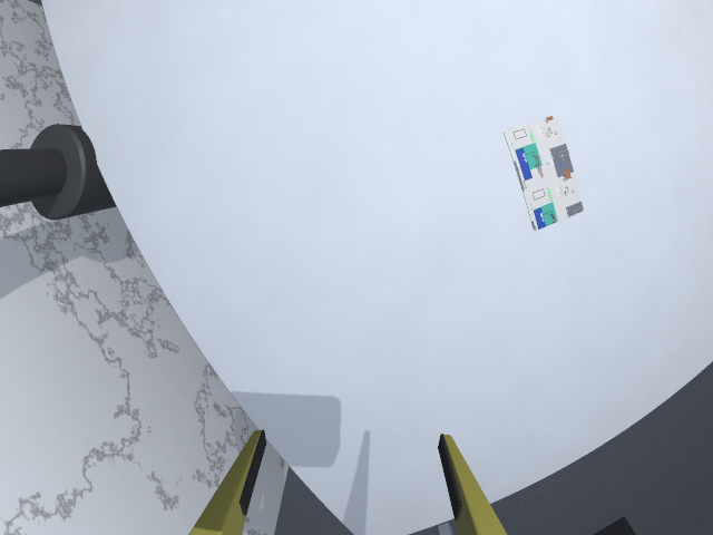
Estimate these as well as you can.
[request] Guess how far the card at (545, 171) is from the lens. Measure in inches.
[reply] About 10.7 in from the camera.
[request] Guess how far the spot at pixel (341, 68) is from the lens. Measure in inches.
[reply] About 10.0 in from the camera.
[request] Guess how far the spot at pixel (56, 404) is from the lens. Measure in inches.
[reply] About 10.8 in from the camera.
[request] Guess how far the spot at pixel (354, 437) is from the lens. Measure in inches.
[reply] About 13.2 in from the camera.
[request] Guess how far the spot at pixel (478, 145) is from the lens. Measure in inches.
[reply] About 10.5 in from the camera.
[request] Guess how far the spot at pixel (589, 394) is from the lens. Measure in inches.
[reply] About 12.9 in from the camera.
